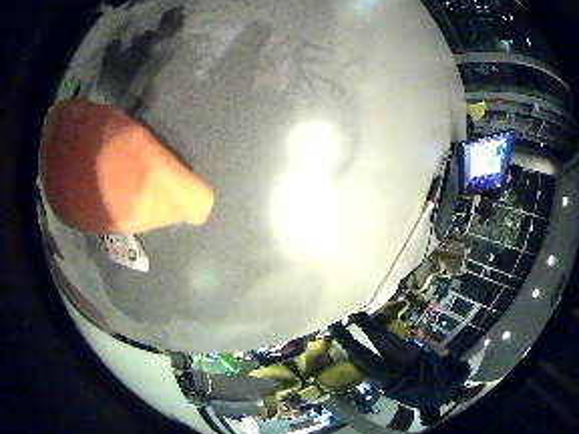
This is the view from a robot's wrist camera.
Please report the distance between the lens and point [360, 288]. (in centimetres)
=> 21.5 cm.
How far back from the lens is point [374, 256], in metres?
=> 0.197 m.
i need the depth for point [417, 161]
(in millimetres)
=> 175 mm.
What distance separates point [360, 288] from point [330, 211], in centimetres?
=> 16.3 cm.
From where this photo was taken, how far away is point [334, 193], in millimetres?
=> 125 mm.
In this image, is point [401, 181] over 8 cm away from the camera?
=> Yes.
